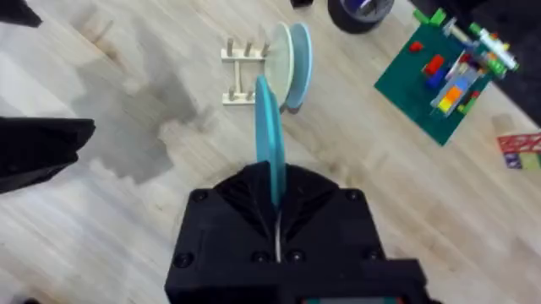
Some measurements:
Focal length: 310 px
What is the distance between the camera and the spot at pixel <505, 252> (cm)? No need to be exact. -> About 55 cm.
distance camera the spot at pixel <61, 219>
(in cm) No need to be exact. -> About 44 cm.
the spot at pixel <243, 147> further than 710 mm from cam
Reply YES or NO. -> NO.
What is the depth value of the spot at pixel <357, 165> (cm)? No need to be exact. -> About 51 cm.
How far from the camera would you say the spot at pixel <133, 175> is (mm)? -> About 453 mm.
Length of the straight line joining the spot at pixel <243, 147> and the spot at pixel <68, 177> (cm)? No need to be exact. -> About 25 cm.
